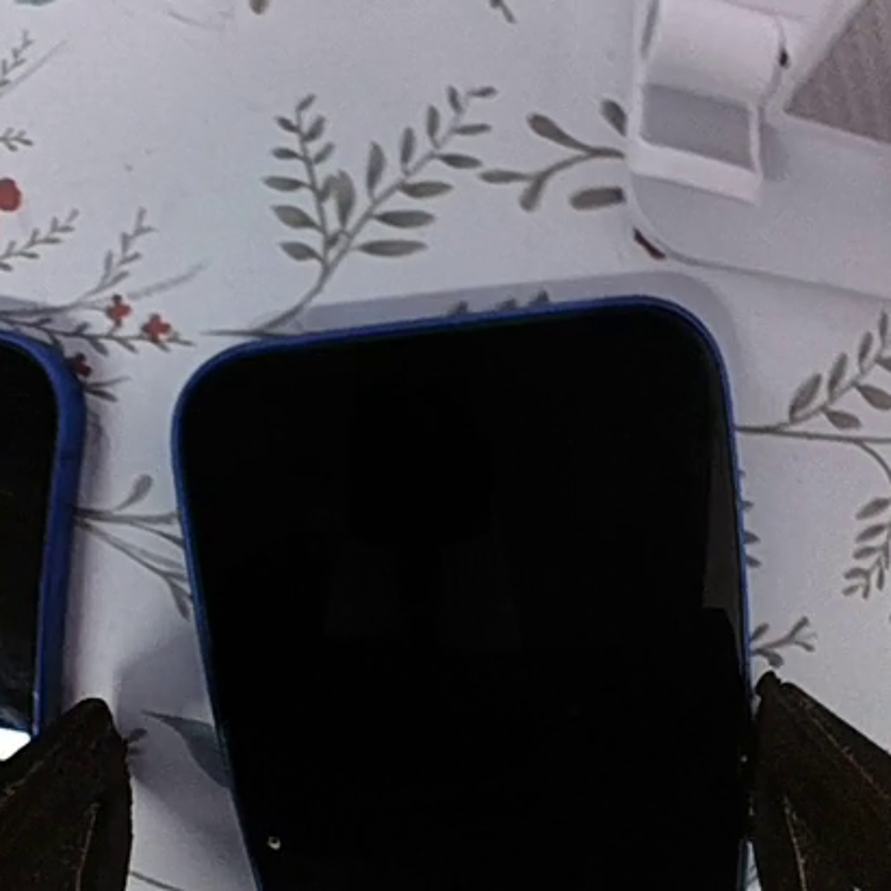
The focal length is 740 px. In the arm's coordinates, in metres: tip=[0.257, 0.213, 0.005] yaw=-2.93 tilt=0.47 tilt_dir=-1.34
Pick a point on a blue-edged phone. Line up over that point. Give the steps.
Blue-edged phone: pixel (458, 588)
Going straight down, the gripper lands at: (437, 744)
Error right in the image ≈ 0.003 m
Error up in the image ≈ 0.024 m
Image right, in the arm's axes = (cos(yaw), sin(yaw)) = (cos(-2.93), sin(-2.93)) = (-0.978, -0.210)
Image up, in the arm's axes = (-sin(yaw), cos(yaw)) = (0.210, -0.978)
Move = error right × image right + error up × image up = 0.003 × (-0.978, -0.210) + 0.024 × (0.210, -0.978) = (0.002, -0.024) m
New position = tip + move = (0.257, 0.213) + (0.002, -0.024) = (0.259, 0.189) m
Distance to move = √(0.002² + (-0.024)²) = 0.024 m
Already lined up (within 0.02 m)? 0.024 ≥ 0.02, so no
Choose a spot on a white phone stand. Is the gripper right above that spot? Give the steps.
White phone stand: pixel (816, 100)
Going straight down, the gripper lands at: (437, 744)
Error right in the image ≈ 0.048 m
Error up in the image ≈ 0.083 m
Image right, in the arm's axes = (cos(yaw), sin(yaw)) = (cos(-2.93), sin(-2.93)) = (-0.978, -0.210)
Image up, in the arm's axes = (-sin(yaw), cos(yaw)) = (0.210, -0.978)
Move = error right × image right + error up × image up = 0.048 × (-0.978, -0.210) + 0.083 × (0.210, -0.978) = (-0.030, -0.091) m
New position = tip + move = (0.257, 0.213) + (-0.030, -0.091) = (0.227, 0.122) m
Distance to move = √((-0.030)² + (-0.091)²) = 0.096 m
Lined up (within 0.02 m)? 0.096 ≥ 0.02, so no
